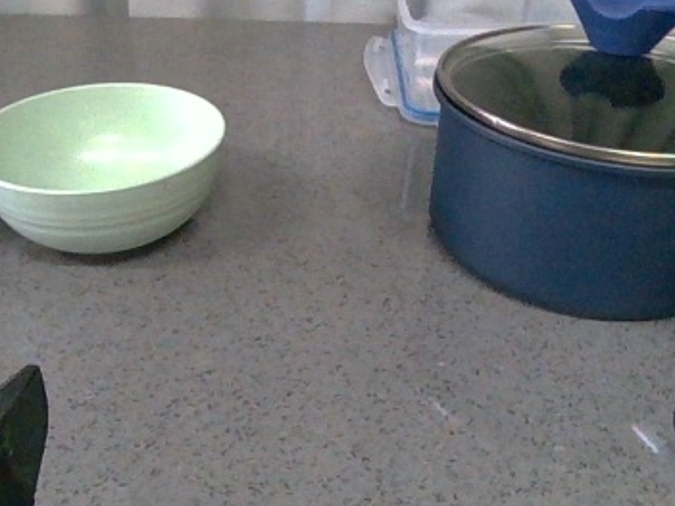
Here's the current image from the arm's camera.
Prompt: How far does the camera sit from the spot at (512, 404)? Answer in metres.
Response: 0.320 metres.

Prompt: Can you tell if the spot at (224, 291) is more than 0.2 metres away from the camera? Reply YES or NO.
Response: YES

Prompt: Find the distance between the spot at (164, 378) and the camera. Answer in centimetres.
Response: Its depth is about 32.3 centimetres.

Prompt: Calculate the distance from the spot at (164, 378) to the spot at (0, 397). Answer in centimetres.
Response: Estimated: 23.9 centimetres.

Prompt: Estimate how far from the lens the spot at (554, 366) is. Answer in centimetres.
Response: Depth: 34.1 centimetres.

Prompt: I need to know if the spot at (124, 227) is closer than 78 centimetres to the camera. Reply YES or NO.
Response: YES

